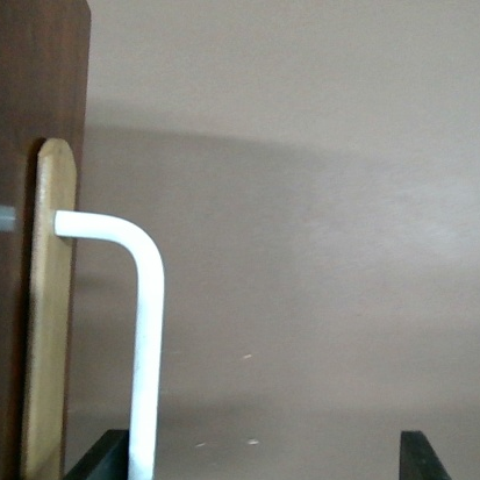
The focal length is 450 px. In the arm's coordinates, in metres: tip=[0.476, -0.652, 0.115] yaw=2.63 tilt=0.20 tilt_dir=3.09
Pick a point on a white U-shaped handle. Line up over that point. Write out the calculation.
White U-shaped handle: at (143, 382)
Spot straight below the gripper: (244, 383)
Error right in the picture ≈ -0.038 m
Error up in the picture ≈ 0.035 m
Picture right, in the arm's axes = (cos(yaw), sin(yaw)) = (cos(2.63), sin(2.63)) = (-0.872, 0.490)
Picture up, in the arm's axes = (-sin(yaw), cos(yaw)) = (-0.490, -0.872)
Move = error right × picture right + error up × picture up = -0.038 × (-0.872, 0.490) + 0.035 × (-0.490, -0.872) = (0.016, -0.049) m
Goal = tip + move = (0.476, -0.652) + (0.016, -0.049) = (0.492, -0.701) m
Length of the move = √(0.016² + (-0.049)²) = 0.052 m
Lined up before moving (within 0.02 m)? 0.052 ≥ 0.02, so no
